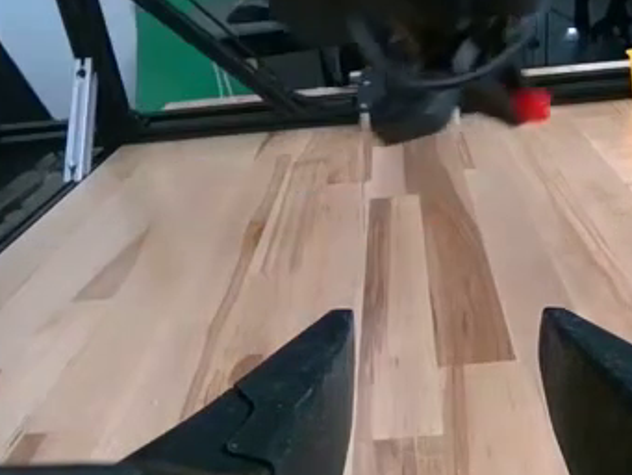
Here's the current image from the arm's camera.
How far do you reckon the spot at pixel [618, 162] is from the spot at pixel [486, 321]? In metres, please. Tell me briefly.
Answer: approx 0.272 metres
What's the as-the-crow-flies distance from the spot at pixel [202, 299] to the spot at pixel [45, 21]? In metres, please. Tell me briefly.
Answer: roughly 2.804 metres
Quick sanity check: the spot at pixel [202, 299] more than 0.2 metres out from the camera? Reply YES or NO.
Answer: YES
What's the 3D distance the spot at pixel [62, 65] to the spot at pixel [316, 173]? In metres, please. Tell me briefly.
Answer: Approximately 2.652 metres.
So how far away from us is the spot at pixel [618, 162] in this picture? In metres, please. Tell me briefly.
Answer: 0.525 metres, roughly.
What's the camera depth reading for the spot at pixel [88, 30]? In metres, please. Tell me briefly.
Answer: Its depth is about 0.696 metres.
which one is more distant the spot at pixel [486, 321] or the spot at pixel [62, 65]
Tell me briefly.
Answer: The spot at pixel [62, 65] is the more distant one.
Find which of the spot at pixel [45, 21] and the spot at pixel [316, 173] lies farther from the camera. Tell me briefly.
Answer: The spot at pixel [45, 21], by depth.
